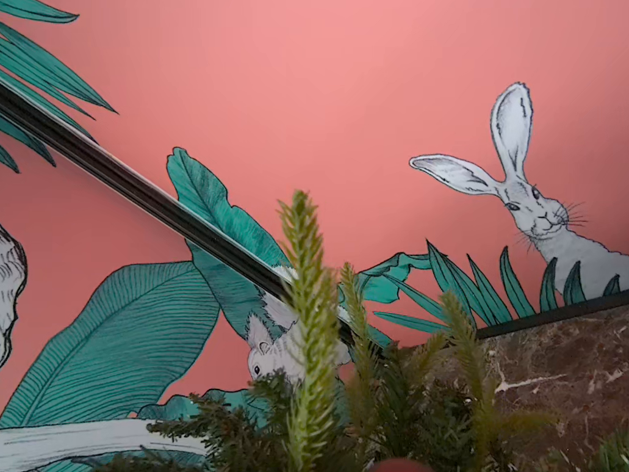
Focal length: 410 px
Input: Pixel x=79, y=430 to pixel x=601, y=343, how far in cm? Roughly is fine. Answer in JSON.
Output: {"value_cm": 75}
Input: Give me the range from the camera to pixel x=556, y=379. (Unit: cm) Roughly is fine. Answer in JSON.
Output: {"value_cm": 45}
Input: What is the distance between the camera and pixel x=601, y=343 in cm? Roughly is fine. Answer in JSON.
Output: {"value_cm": 42}
